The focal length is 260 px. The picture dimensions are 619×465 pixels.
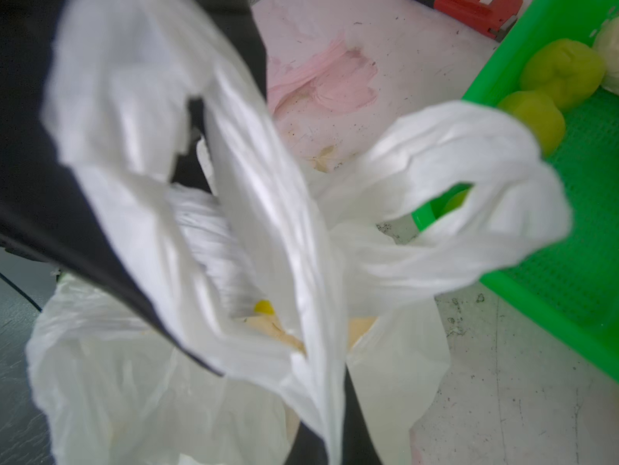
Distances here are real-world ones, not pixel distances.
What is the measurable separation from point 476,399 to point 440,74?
0.382 m

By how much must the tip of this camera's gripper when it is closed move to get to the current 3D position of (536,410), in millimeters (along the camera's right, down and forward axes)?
(218, 115, 148)

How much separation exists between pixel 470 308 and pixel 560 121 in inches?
7.83

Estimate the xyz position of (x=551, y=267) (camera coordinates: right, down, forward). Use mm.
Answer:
(263, 36, 264)

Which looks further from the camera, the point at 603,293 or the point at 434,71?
the point at 434,71

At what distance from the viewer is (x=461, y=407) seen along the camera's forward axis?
26.0 cm

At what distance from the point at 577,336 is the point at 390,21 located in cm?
44.5

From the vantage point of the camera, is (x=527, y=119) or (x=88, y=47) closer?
(x=88, y=47)

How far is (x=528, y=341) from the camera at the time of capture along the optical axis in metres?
0.258

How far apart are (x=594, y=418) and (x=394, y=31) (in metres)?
0.504

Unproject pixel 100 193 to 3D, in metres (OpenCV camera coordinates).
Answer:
(-0.034, -0.006, 0.045)

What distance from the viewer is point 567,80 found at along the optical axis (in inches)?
10.01

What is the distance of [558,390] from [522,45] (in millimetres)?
324

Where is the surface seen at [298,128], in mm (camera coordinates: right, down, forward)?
(-14, -146, 390)

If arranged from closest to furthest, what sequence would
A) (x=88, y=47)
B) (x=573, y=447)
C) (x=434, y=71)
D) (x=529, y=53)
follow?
(x=88, y=47), (x=573, y=447), (x=529, y=53), (x=434, y=71)

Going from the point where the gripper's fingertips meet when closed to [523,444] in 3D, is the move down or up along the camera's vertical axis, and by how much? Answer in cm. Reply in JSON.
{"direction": "down", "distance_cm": 14.2}

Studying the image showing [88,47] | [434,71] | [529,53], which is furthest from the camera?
[434,71]

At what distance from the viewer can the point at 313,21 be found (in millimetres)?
435

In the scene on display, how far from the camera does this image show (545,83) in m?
0.265

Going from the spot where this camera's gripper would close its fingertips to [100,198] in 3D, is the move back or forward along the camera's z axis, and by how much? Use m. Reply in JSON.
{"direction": "back", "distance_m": 0.050}

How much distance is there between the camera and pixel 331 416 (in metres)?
0.067

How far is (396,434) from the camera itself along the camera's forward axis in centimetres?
26.4

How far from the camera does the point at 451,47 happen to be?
0.359m

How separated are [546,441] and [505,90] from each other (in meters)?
0.337

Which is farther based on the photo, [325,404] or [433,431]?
[433,431]

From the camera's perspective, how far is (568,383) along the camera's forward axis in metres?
0.242

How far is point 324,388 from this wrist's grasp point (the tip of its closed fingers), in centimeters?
2.8
